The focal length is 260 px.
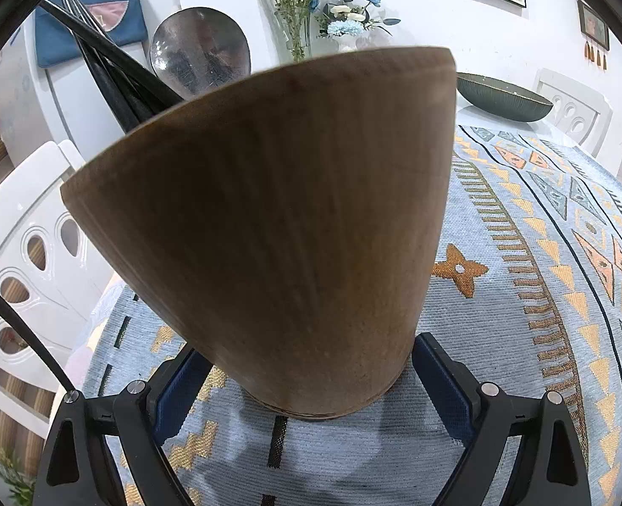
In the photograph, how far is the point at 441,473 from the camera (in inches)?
2.85

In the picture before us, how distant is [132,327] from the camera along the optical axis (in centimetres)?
15.8

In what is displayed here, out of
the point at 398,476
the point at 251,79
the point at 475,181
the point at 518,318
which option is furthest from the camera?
the point at 475,181

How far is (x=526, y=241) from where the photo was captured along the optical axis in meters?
0.15

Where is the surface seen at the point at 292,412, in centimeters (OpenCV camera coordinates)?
(-0.8, 7.0, 10.1)

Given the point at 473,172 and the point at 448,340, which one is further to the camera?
the point at 473,172

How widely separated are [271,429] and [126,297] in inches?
6.47

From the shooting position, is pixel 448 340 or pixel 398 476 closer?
pixel 398 476

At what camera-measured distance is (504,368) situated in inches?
3.90

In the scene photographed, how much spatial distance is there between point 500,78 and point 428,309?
43.77 inches

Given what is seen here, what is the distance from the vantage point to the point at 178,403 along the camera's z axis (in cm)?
7.1

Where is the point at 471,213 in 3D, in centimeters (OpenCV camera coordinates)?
(13.0, -3.3, 18.4)

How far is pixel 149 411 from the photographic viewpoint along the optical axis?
0.192 feet

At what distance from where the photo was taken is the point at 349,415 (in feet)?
0.33

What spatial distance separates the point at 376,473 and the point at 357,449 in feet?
0.05

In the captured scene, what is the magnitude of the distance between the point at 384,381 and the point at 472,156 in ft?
0.99

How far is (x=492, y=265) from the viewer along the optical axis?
0.479 feet

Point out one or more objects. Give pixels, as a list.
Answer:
- wooden utensil holder [280,232]
- metal ladle bowl [200,59]
- patterned tablecloth [545,317]
